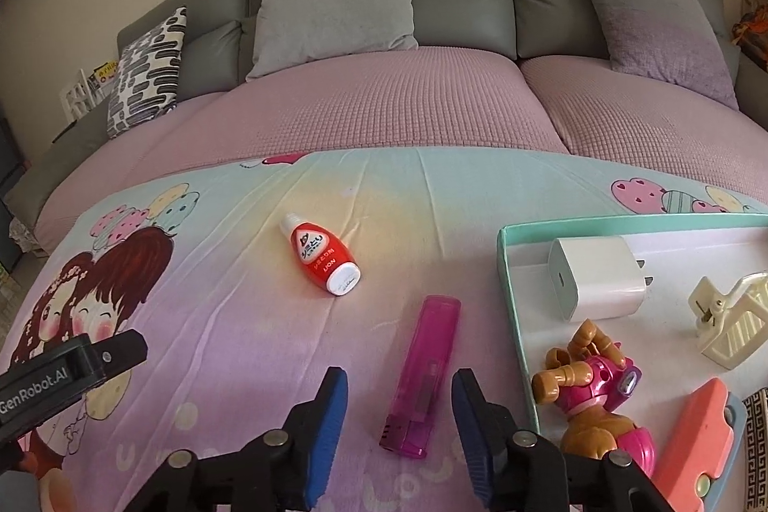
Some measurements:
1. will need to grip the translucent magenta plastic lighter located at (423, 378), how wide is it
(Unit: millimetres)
19 mm
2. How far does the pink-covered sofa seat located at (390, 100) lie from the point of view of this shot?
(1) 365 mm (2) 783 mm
(1) 365 mm
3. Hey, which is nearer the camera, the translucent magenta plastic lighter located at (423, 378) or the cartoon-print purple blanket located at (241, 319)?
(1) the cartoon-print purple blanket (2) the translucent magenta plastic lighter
(2) the translucent magenta plastic lighter
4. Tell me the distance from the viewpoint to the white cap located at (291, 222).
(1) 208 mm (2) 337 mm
(1) 208 mm
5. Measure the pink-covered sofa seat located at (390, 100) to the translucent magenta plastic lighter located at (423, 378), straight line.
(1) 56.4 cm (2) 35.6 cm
(2) 35.6 cm
